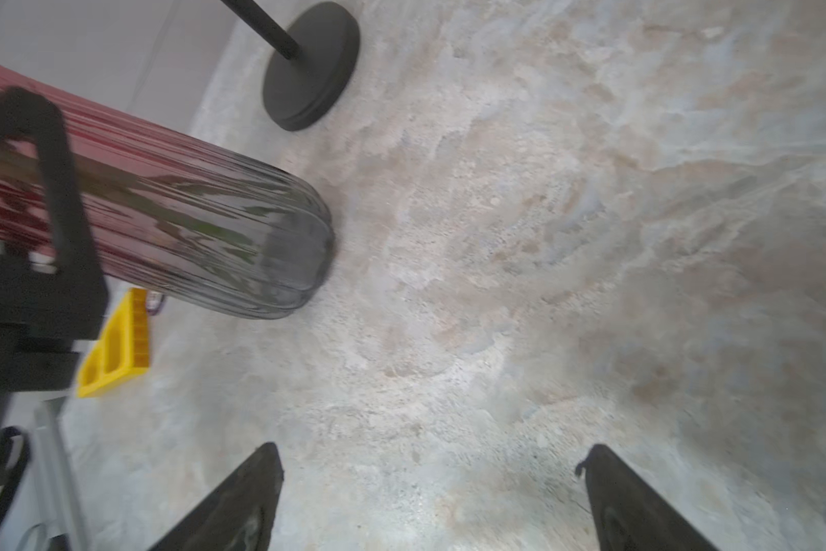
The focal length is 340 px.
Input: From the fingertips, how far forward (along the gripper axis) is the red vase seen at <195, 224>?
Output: 4.5 in
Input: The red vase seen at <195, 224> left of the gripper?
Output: yep
